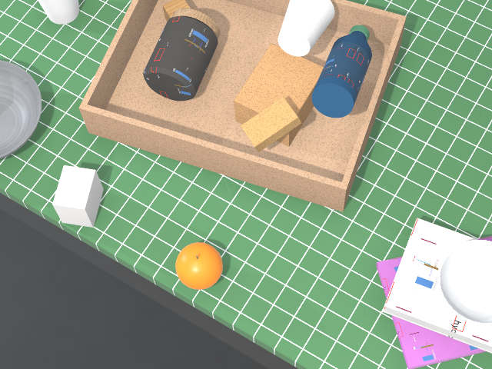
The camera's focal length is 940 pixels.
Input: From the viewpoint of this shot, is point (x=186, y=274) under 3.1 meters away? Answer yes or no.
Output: Yes
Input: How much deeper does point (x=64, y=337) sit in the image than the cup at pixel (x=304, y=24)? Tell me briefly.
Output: Point (x=64, y=337) is farther by 0.80 meters.
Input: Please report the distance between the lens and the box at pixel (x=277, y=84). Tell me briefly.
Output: I'd estimate 1.37 meters.
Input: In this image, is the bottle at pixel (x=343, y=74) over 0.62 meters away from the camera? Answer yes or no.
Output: Yes
